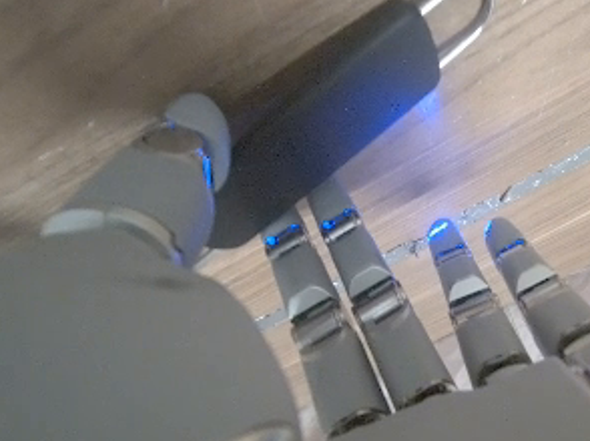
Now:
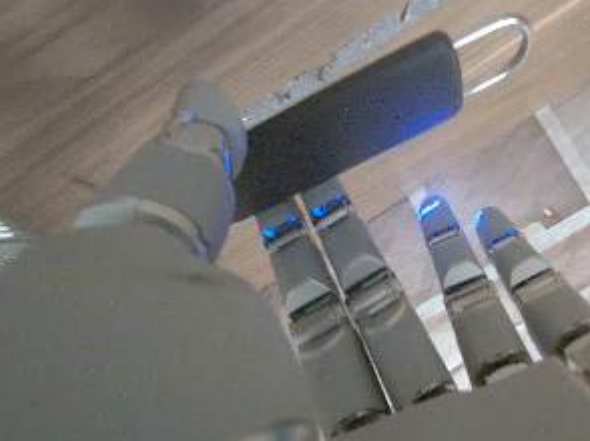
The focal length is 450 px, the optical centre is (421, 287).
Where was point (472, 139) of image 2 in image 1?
[557, 271]
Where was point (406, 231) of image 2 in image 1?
hidden
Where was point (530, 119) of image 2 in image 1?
out of view
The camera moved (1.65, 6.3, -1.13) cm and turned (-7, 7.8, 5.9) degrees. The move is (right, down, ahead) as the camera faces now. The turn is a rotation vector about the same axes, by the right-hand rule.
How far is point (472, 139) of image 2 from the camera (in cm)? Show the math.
In image 1: (557, 271)
Lens distortion: small, but non-square pixels can throw off triangulation
Depth by eye ≈ 48.0 cm
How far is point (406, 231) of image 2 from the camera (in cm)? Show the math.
In image 1: hidden, so can't triangulate
Depth by eye ≈ 51.2 cm
